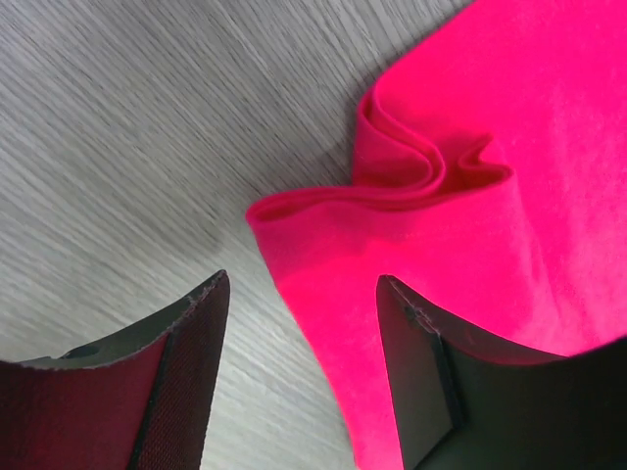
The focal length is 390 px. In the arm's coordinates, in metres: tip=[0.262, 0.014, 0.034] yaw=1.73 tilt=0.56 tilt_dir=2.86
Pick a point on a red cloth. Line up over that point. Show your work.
Red cloth: at (486, 196)
Going straight down, the gripper lands at: (294, 263)
Gap right in the picture ≈ 0.083 m
Gap up in the picture ≈ 0.028 m
Picture right, in the arm's axes = (cos(yaw), sin(yaw)) = (cos(1.73), sin(1.73)) = (-0.159, 0.987)
Picture up, in the arm's axes = (-sin(yaw), cos(yaw)) = (-0.987, -0.159)
Move = gap right * picture right + gap up * picture up = 0.083 * (-0.159, 0.987) + 0.028 * (-0.987, -0.159) = (-0.041, 0.077) m
Goal = tip + move = (0.262, 0.014) + (-0.041, 0.077) = (0.221, 0.091) m
Length of the move = sqrt((-0.041)^2 + 0.077^2) = 0.087 m
Lined up to begin with (within 0.02 m)? 0.087 >= 0.02, so no
